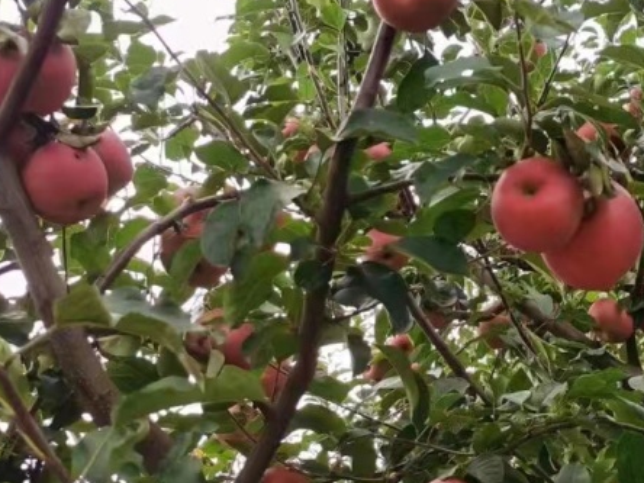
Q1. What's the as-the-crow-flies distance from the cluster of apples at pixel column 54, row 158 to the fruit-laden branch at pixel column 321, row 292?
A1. 22.4 cm

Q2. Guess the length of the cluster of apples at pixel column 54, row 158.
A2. 14.6 cm

